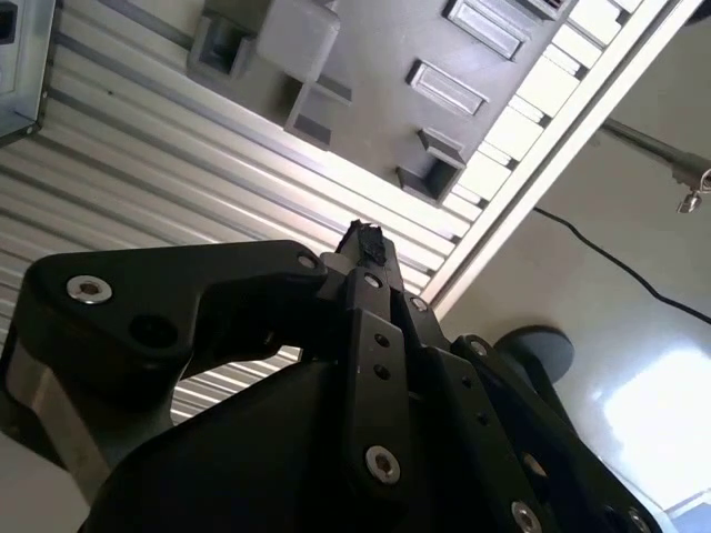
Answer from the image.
As seen in the photo, which lies farther from the camera: point (x=619, y=398) or point (x=36, y=39)?
Answer: point (x=619, y=398)
As seen in the photo, which lies farther from the camera: point (x=618, y=294) or point (x=607, y=380)?
Answer: point (x=607, y=380)
As seen in the photo, which lies farther from the camera: point (x=193, y=327) or point (x=218, y=63)?
Answer: point (x=218, y=63)
How far does the camera sit from point (x=96, y=38) in centimetres?
Answer: 29.9
